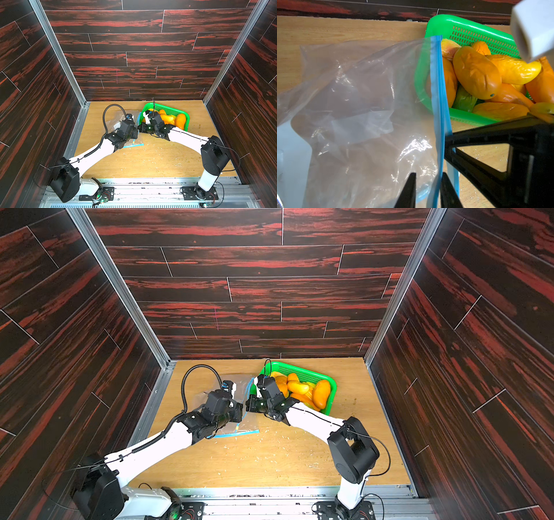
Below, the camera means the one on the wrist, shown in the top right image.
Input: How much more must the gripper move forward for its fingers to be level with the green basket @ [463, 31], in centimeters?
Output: Estimated 31.9 centimeters.
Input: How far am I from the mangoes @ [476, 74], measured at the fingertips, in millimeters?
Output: It measures 200 millimeters.
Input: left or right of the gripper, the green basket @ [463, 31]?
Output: My answer: right.
